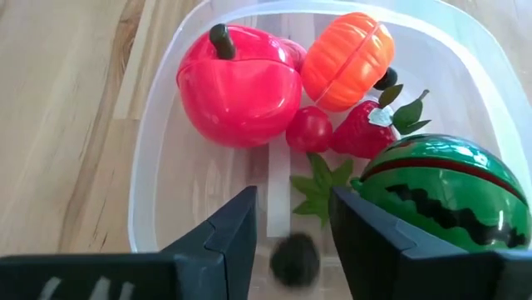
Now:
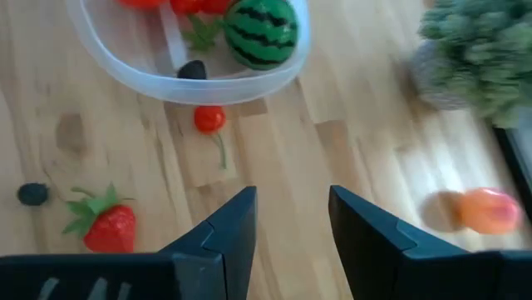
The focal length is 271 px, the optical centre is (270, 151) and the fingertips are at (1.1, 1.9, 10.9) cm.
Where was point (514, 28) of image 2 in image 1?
out of view
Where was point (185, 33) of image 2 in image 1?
[297, 183]
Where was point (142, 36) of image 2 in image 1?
[236, 181]
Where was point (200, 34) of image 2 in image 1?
[321, 183]
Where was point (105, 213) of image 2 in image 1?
out of view
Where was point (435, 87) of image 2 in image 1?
out of view
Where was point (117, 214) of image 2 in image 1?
out of view
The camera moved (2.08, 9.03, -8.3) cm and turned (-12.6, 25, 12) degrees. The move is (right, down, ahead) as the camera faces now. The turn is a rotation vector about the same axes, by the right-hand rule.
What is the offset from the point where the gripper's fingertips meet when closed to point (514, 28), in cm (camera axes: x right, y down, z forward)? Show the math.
In image 1: out of view, so can't triangulate
Estimated depth ≈ 21.3 cm
Right of the camera ≈ 19.5 cm
Down from the camera ≈ -9.7 cm
From the fingertips = (right, down, depth) − fingertips = (19.5, -9.7, 21.3) − (1.1, 1.9, 10.9) = (18.4, -11.6, 10.4) cm
Between the fingers? no
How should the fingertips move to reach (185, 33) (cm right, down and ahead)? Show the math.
In image 1: (297, 183)
Lens distortion: small
With the camera's turn undone = (297, 183) rotated by (12.6, -25, -12) degrees = (175, 129)
Disparity in y = 129 − 33 = 96 px
Pixels from centre = 129 − 151 = -22 px
Depth = (focal length × move down − pixels from centre × move ahead) / disparity = (271 × 9.03 − (-22) × (-8.3)) / 96 = (2447.13 − 182.6) / 96 = 2264.53 / 96 = 23.6 cm
Right of the camera = (x − centre x) × depth / focal length = (185 − 270) × 23.6 / 271 = -7.4 cm
Down from the camera = (y − centre y) × depth / focal length = (33 − 151) × 23.6 / 271 = -10.3 cm
From the fingertips = (right, down, depth) − fingertips = (-7.4, -10.3, 23.6) − (1.1, 1.9, 10.9) = (-8.5, -12.2, 12.7) cm
Between the fingers? no
